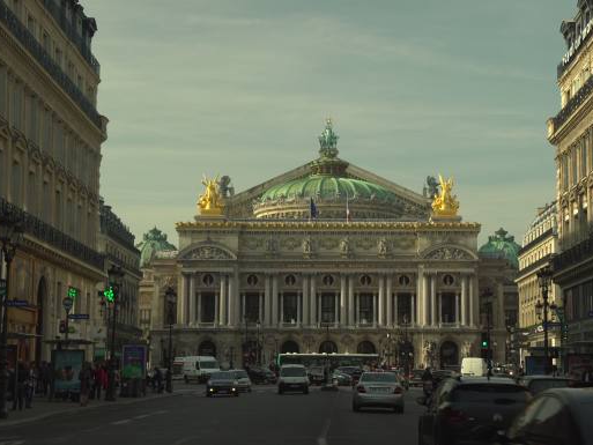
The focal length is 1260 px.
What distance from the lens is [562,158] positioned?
75.7 m

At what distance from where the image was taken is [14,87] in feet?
186

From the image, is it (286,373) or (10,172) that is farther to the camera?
(286,373)

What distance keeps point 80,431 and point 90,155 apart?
147 ft

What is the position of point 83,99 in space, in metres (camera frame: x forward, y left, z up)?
(71.20, 11.96, 6.89)

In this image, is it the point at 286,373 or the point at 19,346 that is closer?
the point at 19,346

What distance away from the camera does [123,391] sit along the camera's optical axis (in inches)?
2719

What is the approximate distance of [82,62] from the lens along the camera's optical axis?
7258cm

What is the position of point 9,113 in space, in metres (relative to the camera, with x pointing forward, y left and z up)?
(55.68, 12.58, 4.77)

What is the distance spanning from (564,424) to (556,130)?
6473 cm

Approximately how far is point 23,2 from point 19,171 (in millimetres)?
7731

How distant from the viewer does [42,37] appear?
204 ft

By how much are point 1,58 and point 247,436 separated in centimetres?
2843

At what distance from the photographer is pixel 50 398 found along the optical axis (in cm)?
5658

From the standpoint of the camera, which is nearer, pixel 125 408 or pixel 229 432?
pixel 229 432

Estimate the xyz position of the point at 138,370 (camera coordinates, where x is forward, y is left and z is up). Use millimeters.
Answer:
(69429, 8690, -8123)

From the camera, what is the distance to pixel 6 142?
5496cm

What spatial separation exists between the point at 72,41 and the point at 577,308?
105ft

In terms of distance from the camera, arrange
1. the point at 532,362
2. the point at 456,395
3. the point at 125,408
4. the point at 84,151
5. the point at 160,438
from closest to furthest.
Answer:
the point at 456,395
the point at 160,438
the point at 125,408
the point at 532,362
the point at 84,151

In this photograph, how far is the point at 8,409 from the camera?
155 feet

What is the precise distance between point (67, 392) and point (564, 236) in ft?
109

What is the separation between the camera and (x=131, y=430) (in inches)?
1313

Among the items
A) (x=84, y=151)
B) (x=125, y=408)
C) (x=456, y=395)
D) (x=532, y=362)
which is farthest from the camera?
(x=84, y=151)
